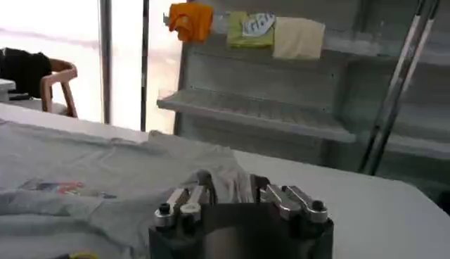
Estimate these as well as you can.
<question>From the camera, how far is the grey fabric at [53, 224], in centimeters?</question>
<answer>25.5 centimeters</answer>
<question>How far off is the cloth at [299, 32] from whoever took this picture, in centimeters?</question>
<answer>91.2 centimeters</answer>
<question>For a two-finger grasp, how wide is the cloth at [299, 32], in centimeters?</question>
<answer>18.9 centimeters</answer>
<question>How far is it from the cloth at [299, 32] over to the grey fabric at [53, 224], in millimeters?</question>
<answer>951 millimeters</answer>
